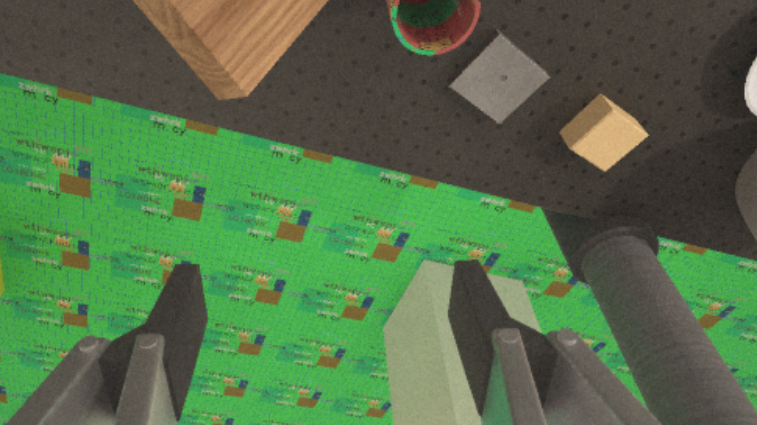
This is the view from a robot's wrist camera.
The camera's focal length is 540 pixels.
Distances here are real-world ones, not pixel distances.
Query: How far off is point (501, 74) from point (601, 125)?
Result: 10 cm
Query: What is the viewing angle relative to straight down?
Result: 41°
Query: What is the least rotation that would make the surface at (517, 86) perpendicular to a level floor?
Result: 90°
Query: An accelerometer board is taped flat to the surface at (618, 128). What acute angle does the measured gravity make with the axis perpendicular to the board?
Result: 1°
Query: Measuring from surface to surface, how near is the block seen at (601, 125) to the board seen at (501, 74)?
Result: 5 cm
